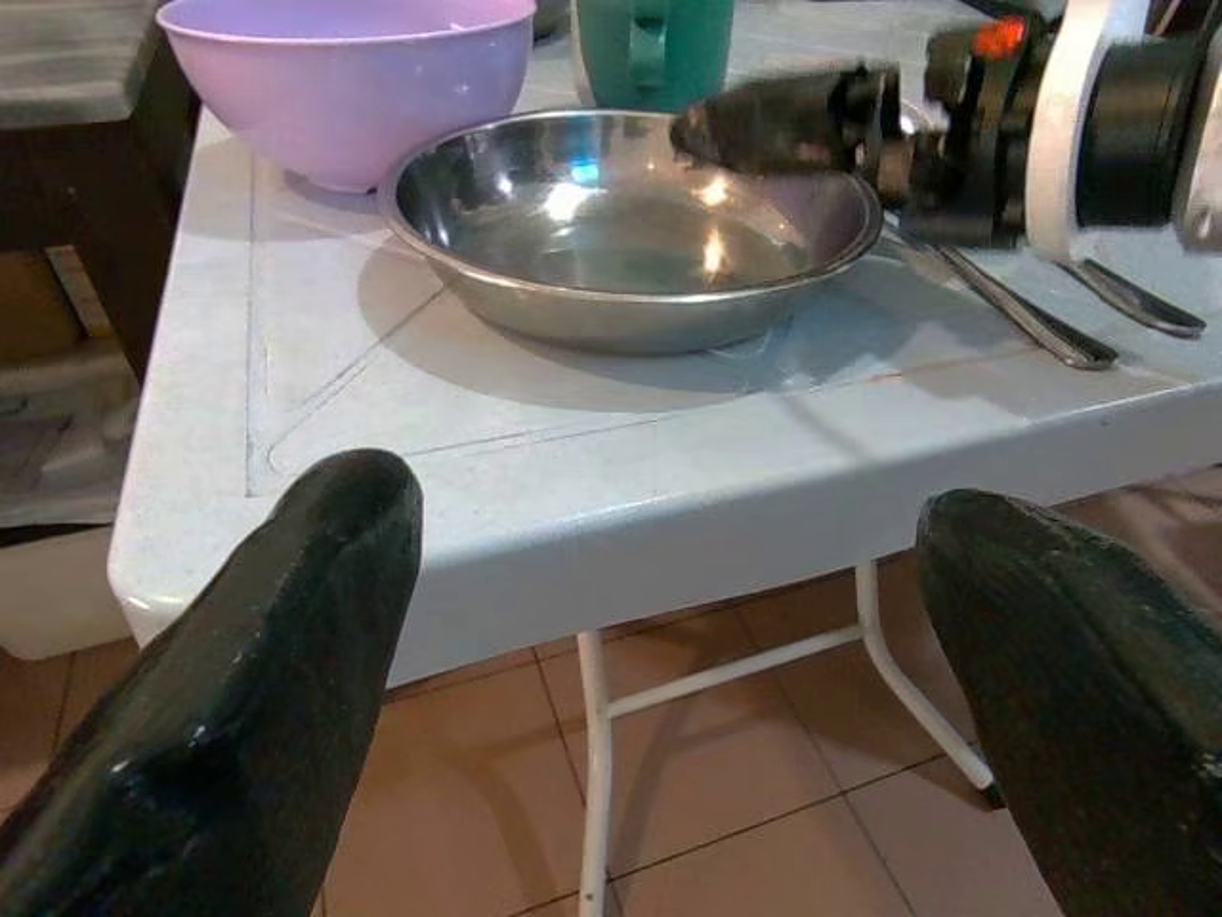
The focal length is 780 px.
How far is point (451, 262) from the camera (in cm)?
21.7
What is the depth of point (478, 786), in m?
0.859
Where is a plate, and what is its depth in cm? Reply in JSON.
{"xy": [611, 228], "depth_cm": 29.2}
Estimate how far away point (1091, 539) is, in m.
0.078
